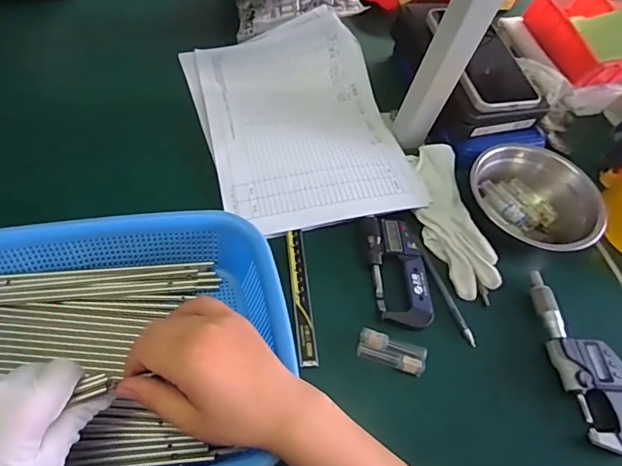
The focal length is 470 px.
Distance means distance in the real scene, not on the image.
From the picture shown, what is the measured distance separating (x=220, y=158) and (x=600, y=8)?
0.56 meters

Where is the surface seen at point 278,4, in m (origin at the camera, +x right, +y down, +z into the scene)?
(-0.043, -0.295, 0.595)

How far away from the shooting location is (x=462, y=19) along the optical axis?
1.406 feet

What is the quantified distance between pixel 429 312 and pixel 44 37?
0.66m

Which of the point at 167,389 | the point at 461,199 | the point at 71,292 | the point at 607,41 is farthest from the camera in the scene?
the point at 607,41

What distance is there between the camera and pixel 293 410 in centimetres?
29.1

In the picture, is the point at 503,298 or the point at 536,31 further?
the point at 536,31

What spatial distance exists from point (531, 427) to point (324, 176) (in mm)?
290

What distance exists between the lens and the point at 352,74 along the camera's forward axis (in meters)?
0.60

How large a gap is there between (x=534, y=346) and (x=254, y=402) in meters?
0.29

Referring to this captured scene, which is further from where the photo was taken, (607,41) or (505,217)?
(607,41)

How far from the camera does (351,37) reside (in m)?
0.59

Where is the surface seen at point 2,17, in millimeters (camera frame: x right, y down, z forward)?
(-444, -312, 614)

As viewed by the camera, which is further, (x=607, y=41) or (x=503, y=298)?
(x=607, y=41)

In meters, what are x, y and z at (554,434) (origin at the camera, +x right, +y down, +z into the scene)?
(0.195, 0.165, 0.425)

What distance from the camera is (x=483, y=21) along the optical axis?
43.2 centimetres

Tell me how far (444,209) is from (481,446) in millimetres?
216

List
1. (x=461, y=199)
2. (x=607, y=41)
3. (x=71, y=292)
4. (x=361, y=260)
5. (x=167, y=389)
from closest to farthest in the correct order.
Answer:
1. (x=167, y=389)
2. (x=71, y=292)
3. (x=361, y=260)
4. (x=461, y=199)
5. (x=607, y=41)

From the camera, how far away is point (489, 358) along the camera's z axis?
449mm

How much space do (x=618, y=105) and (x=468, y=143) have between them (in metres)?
0.23

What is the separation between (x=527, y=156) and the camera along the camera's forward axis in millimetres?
512

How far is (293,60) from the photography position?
1.961 ft

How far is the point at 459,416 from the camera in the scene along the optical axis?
429 mm
